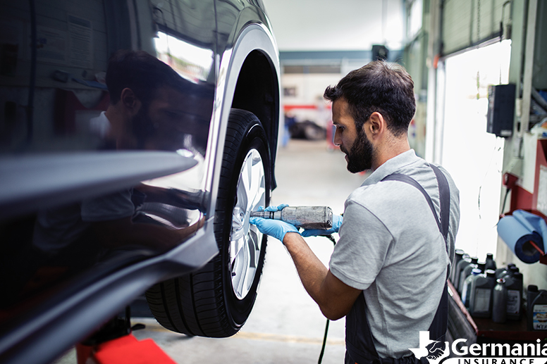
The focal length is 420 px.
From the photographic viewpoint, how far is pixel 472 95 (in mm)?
4925

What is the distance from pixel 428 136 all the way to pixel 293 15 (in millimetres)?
7113

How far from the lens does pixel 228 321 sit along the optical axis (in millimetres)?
1266

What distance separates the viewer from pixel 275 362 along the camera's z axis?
259 cm

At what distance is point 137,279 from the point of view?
694 mm

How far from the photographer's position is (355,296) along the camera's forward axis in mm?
1314

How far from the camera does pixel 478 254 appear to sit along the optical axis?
3991 millimetres

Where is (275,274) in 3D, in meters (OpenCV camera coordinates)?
(0.02, 0.87, 3.92)

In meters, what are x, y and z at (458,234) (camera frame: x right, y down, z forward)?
(1.93, 0.55, 4.35)

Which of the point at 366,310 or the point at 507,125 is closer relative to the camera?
the point at 366,310

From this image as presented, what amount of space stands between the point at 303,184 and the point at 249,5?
21.5 feet

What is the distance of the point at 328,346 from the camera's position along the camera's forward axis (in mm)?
2791

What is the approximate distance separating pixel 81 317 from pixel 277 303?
2968 mm

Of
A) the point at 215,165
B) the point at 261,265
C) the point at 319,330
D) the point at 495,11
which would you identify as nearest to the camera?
the point at 215,165

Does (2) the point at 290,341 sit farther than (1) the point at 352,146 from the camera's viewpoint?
Yes

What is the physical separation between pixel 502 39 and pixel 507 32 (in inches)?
8.2

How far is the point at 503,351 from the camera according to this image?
230 cm

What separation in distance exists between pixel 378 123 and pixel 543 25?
2.17 m

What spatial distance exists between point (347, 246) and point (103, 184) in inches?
33.1

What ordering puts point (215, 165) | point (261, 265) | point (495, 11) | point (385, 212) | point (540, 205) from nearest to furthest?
point (215, 165) → point (385, 212) → point (261, 265) → point (540, 205) → point (495, 11)

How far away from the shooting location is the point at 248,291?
4.99 ft

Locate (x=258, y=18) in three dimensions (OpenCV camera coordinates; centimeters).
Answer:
(-5, -52, 133)

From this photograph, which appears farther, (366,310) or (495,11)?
(495,11)
